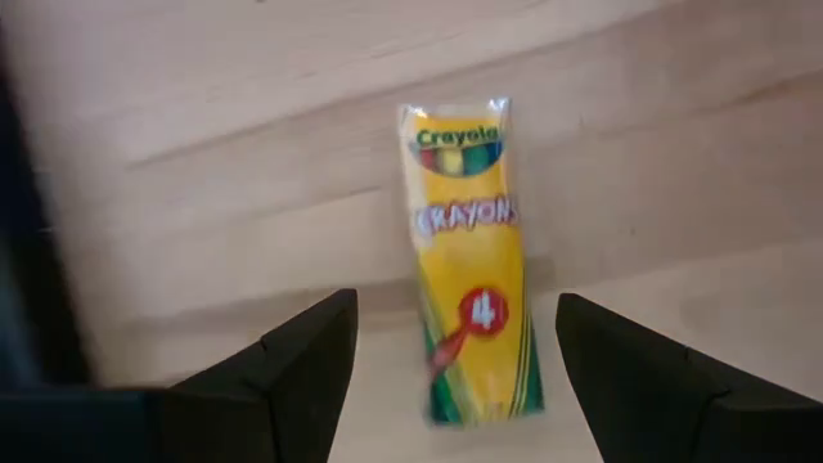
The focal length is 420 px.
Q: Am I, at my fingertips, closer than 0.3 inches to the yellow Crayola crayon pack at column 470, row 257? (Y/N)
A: N
